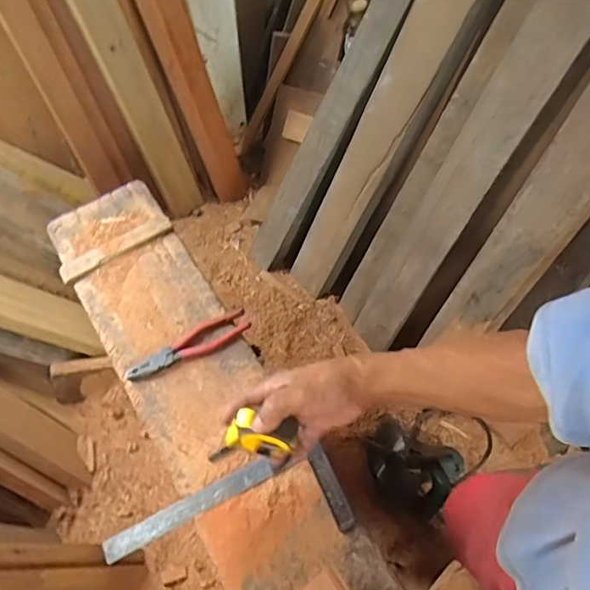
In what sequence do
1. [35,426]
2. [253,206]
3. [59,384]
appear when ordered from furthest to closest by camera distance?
1. [253,206]
2. [59,384]
3. [35,426]

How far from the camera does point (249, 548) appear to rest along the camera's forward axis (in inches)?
27.49

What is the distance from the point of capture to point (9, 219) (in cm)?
115.4

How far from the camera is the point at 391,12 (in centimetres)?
94.0

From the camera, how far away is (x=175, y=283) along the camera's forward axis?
0.88 meters

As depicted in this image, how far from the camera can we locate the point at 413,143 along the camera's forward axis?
111.9cm

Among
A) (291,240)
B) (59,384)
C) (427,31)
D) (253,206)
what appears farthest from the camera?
(253,206)

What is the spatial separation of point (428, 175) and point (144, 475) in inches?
34.14

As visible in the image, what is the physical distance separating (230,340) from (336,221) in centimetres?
58.1

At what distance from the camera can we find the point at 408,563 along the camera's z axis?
1.19 meters

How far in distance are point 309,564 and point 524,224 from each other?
63.1 centimetres

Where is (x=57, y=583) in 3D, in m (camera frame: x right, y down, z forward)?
(-0.341, 0.414, 0.832)

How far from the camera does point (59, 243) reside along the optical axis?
925 mm

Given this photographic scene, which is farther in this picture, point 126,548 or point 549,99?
point 549,99

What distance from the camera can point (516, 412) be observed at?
47.3 centimetres

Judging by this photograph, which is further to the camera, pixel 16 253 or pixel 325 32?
pixel 325 32

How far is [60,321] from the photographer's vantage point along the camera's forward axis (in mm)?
1209

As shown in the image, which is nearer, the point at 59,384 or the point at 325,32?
the point at 59,384

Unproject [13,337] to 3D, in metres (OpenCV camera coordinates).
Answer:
(-0.590, 0.084, 1.169)

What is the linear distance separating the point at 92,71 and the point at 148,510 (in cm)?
96.9

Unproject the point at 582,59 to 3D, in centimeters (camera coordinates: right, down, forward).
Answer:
(47.5, -38.9, 78.2)

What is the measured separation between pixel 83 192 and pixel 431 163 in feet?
3.28

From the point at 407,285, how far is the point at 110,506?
0.78 m
